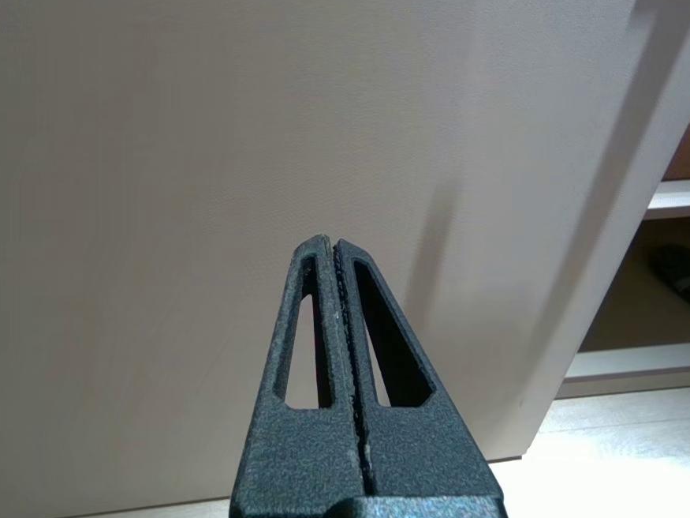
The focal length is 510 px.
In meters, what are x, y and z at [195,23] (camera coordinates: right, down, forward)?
(-0.108, -0.169, 0.362)

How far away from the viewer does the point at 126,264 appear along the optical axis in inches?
18.67

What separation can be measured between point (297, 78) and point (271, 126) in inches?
1.74

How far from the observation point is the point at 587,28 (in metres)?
0.434

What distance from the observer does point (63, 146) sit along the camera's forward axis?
15.41 inches

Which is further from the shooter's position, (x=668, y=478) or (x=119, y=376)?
(x=668, y=478)

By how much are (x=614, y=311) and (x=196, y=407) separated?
84.2 cm

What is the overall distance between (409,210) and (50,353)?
41.2cm

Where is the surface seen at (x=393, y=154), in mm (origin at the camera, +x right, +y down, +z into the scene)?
(40, -92, 465)

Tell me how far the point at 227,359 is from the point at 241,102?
307mm

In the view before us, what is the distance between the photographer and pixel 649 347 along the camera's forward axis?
39.80 inches

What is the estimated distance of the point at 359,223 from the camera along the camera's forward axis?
0.505 m

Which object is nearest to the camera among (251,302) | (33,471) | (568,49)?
(568,49)

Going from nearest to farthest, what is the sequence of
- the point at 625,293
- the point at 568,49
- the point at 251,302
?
the point at 568,49 < the point at 251,302 < the point at 625,293

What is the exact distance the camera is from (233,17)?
366 millimetres

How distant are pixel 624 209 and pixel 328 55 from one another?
0.361 metres

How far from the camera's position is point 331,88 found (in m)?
0.415

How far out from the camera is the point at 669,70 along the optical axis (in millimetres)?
475

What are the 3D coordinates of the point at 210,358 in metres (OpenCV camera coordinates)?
(-0.158, 0.115, 0.578)

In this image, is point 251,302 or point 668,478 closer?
point 251,302

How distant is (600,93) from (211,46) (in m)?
0.333

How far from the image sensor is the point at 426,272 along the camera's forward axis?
564mm

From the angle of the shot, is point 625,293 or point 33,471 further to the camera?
point 625,293
